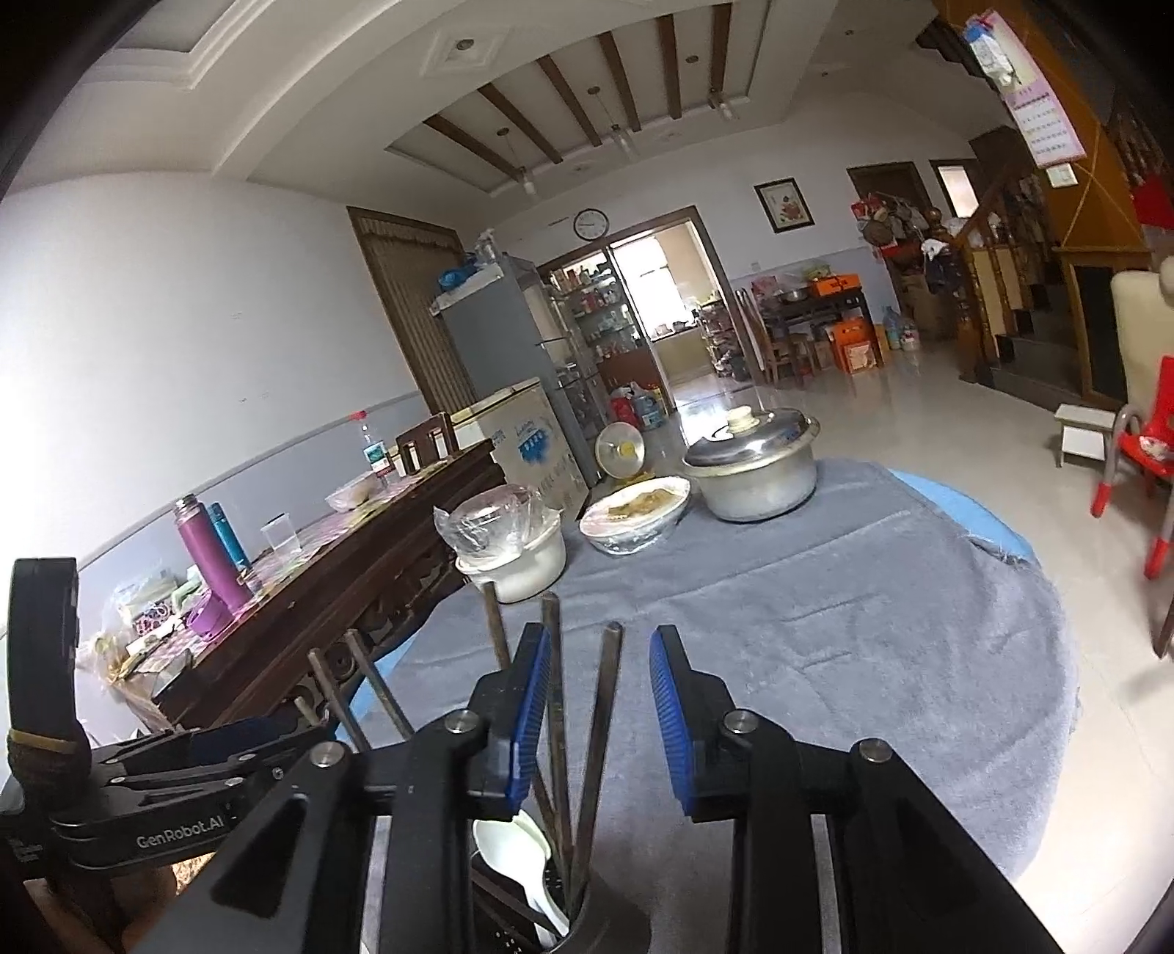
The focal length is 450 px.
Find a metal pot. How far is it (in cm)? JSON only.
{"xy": [752, 468], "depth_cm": 56.6}
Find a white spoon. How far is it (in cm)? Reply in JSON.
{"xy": [511, 849], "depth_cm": 17.6}
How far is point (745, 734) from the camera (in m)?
0.075
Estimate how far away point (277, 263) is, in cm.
159.7
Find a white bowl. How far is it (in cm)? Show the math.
Location: (540, 564)
Edge pixels: (477, 585), (565, 545)
Size in pixels = √((565 − 477)² + (585 − 545)²) = 97 px
Actual size ≈ 15.1 cm
Depth = focal length × actual size ÷ size in pixels = 450 × 15.1 ÷ 97 = 70.1 cm
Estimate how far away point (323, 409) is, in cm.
183.5
